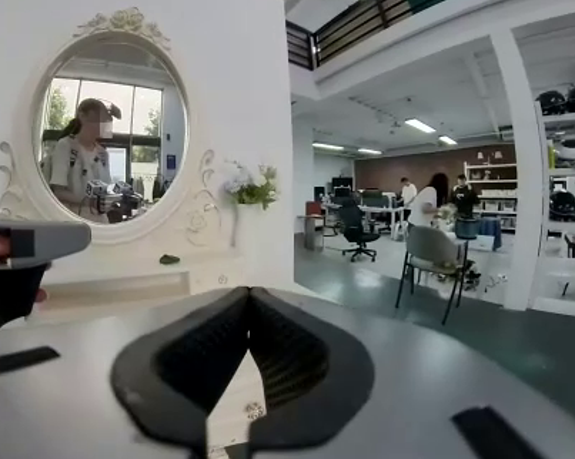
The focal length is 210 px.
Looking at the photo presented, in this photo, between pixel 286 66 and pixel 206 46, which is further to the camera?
pixel 286 66

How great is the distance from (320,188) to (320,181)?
153 mm

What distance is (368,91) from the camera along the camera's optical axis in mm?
2643

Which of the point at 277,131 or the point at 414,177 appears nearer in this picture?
the point at 277,131

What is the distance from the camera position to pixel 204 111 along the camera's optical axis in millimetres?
569

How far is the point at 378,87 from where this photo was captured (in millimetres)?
2503

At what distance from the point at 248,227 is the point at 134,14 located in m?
0.79

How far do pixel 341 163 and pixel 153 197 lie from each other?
15.886 ft

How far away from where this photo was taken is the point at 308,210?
14.576 feet

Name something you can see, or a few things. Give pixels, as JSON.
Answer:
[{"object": "mirror", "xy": [109, 158]}]

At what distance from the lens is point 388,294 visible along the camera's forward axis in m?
2.26

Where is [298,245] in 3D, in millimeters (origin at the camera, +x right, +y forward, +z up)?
(230, 4393, -330)

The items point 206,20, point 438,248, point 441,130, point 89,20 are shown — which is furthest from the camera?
point 441,130

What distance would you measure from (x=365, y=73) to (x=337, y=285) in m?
2.58

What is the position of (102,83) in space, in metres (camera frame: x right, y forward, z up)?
(-0.527, 0.386, 0.401)

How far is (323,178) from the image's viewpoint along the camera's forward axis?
14.965 ft

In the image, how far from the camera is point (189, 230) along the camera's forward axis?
23.99 inches

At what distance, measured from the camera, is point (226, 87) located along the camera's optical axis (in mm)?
603
